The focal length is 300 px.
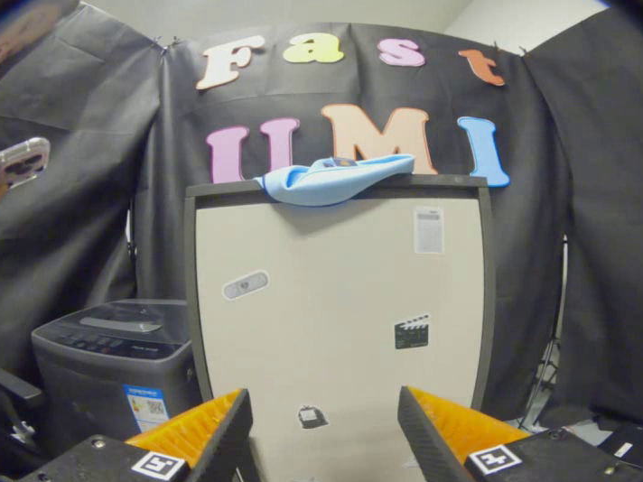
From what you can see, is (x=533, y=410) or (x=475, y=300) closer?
(x=475, y=300)

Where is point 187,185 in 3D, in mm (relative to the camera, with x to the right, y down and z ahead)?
(-430, -214, 873)

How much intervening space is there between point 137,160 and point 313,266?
2.786 ft

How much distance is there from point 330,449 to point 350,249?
0.311 meters

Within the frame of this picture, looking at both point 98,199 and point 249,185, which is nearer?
point 249,185

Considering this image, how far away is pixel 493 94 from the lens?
0.843 m

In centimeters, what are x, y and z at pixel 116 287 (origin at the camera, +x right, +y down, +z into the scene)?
(-62.7, 14.2, 73.7)

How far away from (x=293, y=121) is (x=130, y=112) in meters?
0.583

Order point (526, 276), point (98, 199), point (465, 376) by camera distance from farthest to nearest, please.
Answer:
point (526, 276)
point (98, 199)
point (465, 376)

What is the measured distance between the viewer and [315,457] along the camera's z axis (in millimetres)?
303

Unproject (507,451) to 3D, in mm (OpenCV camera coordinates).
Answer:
(58, 72, 53)

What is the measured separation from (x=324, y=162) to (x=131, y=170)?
80.4cm

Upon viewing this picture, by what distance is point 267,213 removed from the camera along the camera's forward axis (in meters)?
0.331

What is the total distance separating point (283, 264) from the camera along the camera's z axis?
328 mm

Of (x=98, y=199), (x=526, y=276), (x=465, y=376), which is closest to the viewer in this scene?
(x=465, y=376)

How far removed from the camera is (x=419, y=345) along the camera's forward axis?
31.7cm

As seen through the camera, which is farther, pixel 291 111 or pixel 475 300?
pixel 291 111

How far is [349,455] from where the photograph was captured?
30.2 cm

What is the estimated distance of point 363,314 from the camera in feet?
1.056

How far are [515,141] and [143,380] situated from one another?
4.026 feet

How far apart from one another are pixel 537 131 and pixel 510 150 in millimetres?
197

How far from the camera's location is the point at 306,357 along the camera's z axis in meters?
0.319

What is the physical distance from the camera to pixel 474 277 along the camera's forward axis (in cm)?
32.2
